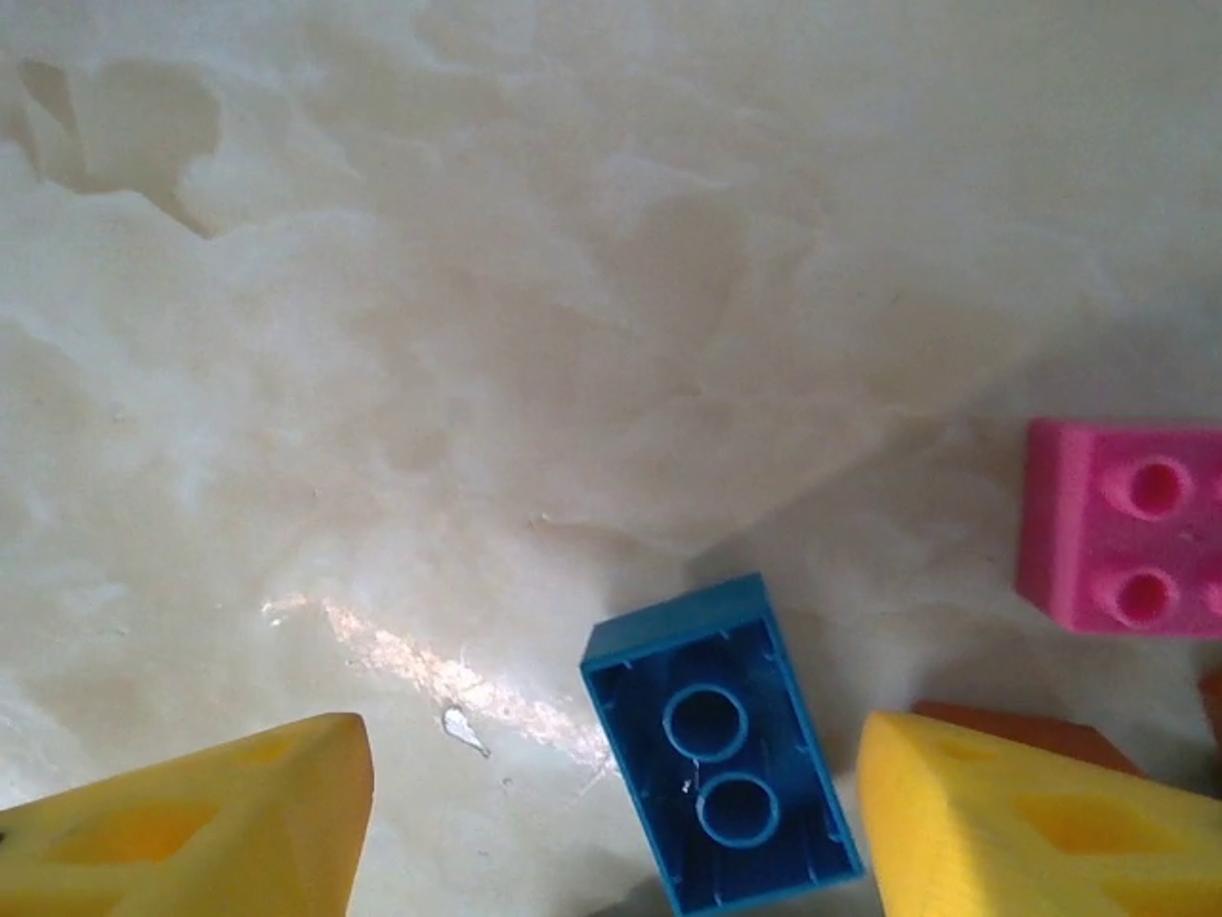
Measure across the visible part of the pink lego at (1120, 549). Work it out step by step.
True size ≈ 3.2 cm
Edges: (1118, 635), (1125, 427)
Apparent size = √((1125 - 1118)² + (635 - 427)²) = 208 px
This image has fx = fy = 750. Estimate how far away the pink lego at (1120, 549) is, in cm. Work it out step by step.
Distance = focal length × true size / apparent size = 750 × 3.2 / 208 = 11.5 cm
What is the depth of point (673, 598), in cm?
13.9
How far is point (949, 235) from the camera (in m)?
0.125
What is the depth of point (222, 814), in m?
0.067
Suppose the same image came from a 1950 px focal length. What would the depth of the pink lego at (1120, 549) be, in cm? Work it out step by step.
Distance = focal length × true size / apparent size = 1950 × 3.2 / 208 = 30.0 cm
